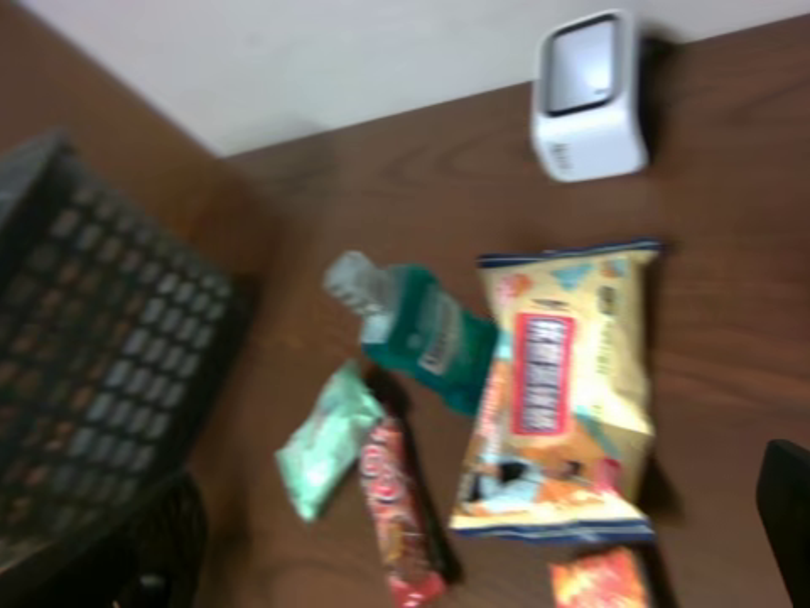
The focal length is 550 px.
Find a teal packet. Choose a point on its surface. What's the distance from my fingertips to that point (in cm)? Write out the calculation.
Where the fingertips would meet: at (463, 503), depth: about 9.5 cm
Teal packet: at (318, 456), depth: about 47.4 cm
Forward = object depth - fingertip depth = 47.4 - 9.5 = 37.9 cm
Right of the fingertips: about -12.6 cm
Down from the fingertips: about 10.0 cm
Total distance = sqrt(forward^2 + right^2 + down^2) = sqrt(37.9^2 + (-12.6)^2 + 10.0^2) = 41.2 cm
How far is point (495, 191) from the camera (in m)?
0.559
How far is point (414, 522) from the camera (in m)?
0.403
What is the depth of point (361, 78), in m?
0.695
